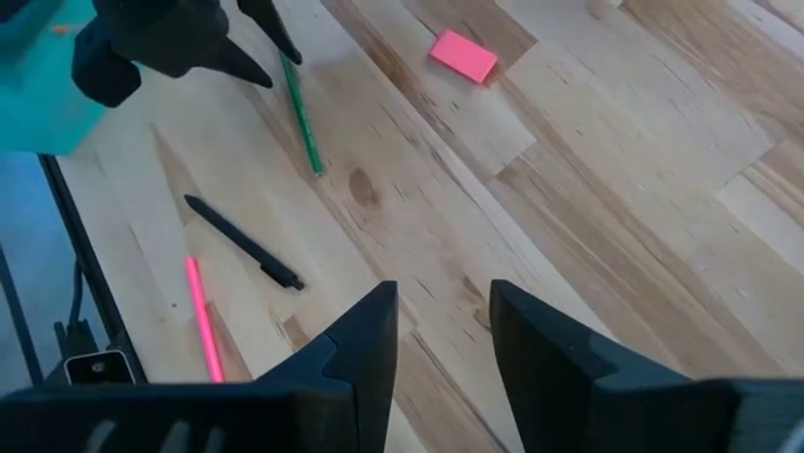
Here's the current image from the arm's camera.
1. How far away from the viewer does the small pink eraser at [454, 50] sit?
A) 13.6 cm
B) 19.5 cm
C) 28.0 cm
C)
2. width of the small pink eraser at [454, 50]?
2.2 cm
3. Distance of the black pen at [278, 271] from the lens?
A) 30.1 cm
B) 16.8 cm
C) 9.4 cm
A)
